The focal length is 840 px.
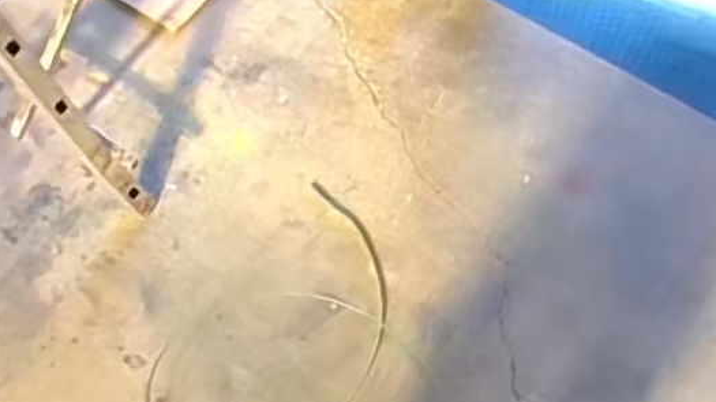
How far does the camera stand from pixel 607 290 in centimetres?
138.5

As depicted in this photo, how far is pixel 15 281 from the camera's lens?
137.4 cm

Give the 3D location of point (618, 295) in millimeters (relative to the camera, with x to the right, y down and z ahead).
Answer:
(431, 156, 1387)

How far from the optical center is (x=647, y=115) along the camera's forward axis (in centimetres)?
145.2

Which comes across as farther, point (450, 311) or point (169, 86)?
point (169, 86)

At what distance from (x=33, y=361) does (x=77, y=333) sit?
3.05 inches

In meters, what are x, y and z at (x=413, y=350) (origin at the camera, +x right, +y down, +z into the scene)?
(0.091, 0.245, 1.369)

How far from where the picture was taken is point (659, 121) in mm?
1423

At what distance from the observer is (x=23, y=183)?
57.22 inches

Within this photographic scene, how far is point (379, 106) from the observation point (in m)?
1.569

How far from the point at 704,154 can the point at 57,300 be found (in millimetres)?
1099

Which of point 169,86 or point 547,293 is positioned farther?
point 169,86

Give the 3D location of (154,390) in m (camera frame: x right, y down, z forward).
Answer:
(-0.318, 0.297, 1.317)

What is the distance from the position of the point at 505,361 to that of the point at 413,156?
1.314ft

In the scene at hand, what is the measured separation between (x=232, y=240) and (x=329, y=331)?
0.747 ft

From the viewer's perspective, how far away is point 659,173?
4.605ft

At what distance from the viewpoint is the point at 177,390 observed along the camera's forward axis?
52.06 inches

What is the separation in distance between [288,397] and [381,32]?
72.9 cm

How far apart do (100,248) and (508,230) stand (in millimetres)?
693

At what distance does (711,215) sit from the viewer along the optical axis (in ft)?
4.631

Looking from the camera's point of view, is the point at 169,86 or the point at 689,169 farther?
the point at 169,86
